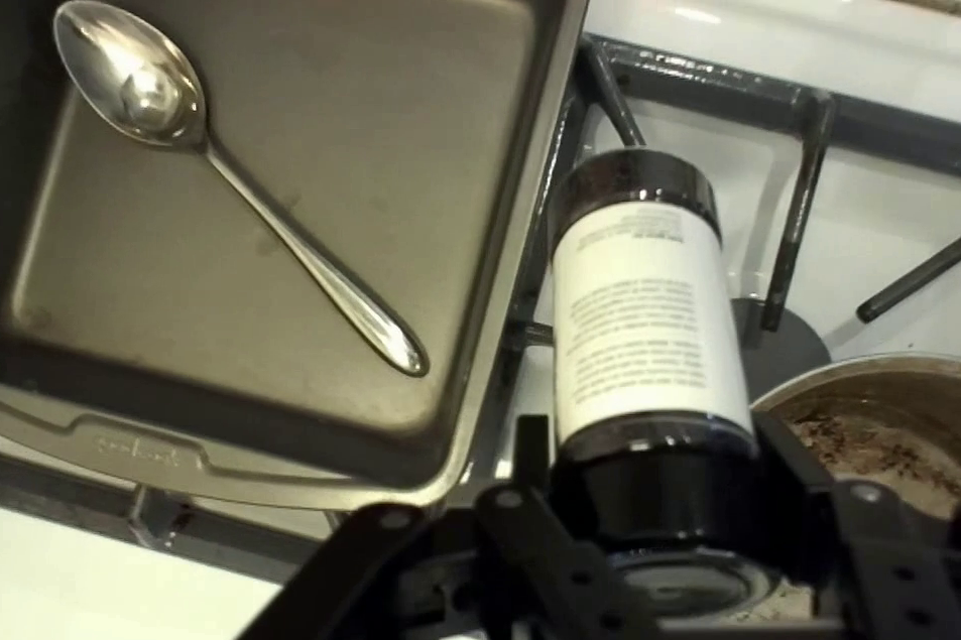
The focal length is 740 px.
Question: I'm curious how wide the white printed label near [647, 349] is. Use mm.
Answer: 38 millimetres

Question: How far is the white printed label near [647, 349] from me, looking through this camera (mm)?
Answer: 144 millimetres

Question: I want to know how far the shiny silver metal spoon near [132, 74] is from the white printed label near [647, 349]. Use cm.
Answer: 24.8 centimetres

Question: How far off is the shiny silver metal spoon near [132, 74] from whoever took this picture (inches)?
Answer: 11.2 inches

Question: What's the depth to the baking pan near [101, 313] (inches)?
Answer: 11.8 inches

